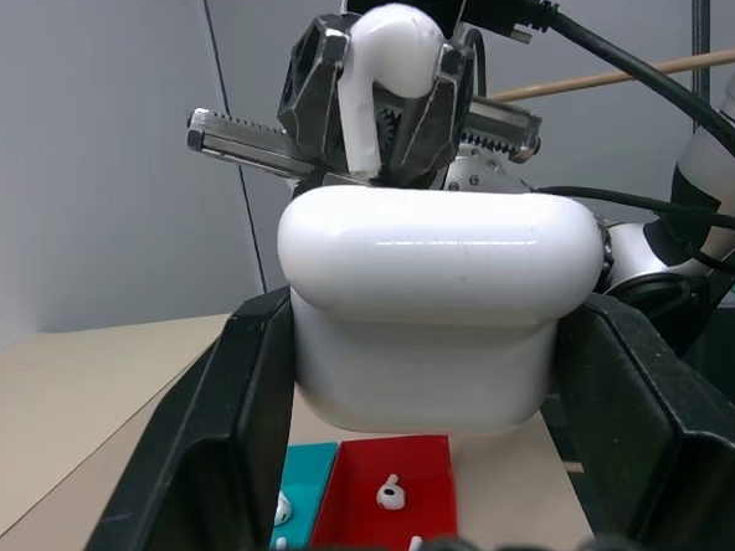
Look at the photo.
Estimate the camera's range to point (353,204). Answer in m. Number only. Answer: 0.072
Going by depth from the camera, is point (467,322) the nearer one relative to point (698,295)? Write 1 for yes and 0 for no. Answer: 1
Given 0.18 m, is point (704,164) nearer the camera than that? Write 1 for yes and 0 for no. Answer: 0
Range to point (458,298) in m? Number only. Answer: 0.071
